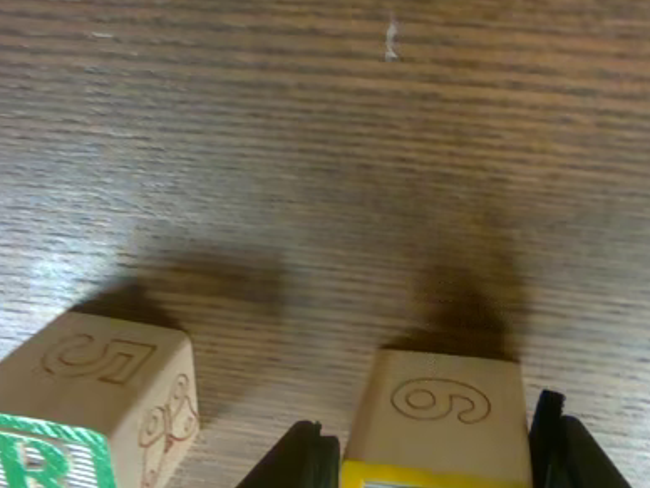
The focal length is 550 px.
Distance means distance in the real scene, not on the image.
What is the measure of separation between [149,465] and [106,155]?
61 millimetres

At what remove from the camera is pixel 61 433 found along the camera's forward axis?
101 millimetres

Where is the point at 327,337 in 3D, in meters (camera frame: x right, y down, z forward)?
(0.001, 0.020, 0.115)

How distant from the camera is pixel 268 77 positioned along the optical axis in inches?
3.80

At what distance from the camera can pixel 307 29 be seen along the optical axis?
91 mm

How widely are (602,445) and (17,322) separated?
0.135 metres

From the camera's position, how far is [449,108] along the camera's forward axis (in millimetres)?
90

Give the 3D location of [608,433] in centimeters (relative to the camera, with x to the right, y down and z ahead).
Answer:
(6.0, 4.0, 10.7)

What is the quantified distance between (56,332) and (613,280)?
113mm

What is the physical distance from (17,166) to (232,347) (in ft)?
0.184

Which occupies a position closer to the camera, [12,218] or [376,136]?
[376,136]

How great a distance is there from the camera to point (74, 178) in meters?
0.116

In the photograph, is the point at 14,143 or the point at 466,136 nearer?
the point at 466,136

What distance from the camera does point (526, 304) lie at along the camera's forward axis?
0.100 metres

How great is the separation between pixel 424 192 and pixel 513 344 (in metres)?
0.036

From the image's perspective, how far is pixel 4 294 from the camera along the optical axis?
13.3 centimetres

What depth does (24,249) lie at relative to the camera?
0.127 meters

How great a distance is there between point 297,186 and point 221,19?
0.031 metres

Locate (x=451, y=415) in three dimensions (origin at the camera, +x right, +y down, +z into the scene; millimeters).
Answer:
(22, 29, 90)

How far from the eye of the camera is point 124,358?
11.5 centimetres

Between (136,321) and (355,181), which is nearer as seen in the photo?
(355,181)
